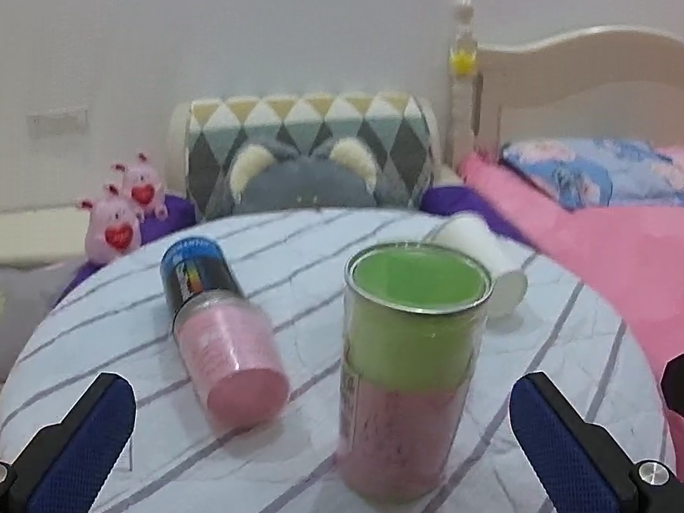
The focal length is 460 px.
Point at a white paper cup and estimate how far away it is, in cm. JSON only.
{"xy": [467, 234], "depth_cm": 40.5}
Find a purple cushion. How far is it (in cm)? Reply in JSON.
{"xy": [442, 200], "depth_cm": 109.4}
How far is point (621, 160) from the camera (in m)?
1.197
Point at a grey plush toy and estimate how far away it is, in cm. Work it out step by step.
Pixel: (269, 177)
Opposite edges: (227, 179), (378, 171)
Size in pixels = √((378 − 227)² + (179 − 171)²) = 151 px
Physical size ≈ 37.5 cm
Depth = focal length × physical size / size in pixels = 460 × 37.5 / 151 = 114.2 cm
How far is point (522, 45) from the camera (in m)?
1.272
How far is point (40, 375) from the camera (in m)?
0.313
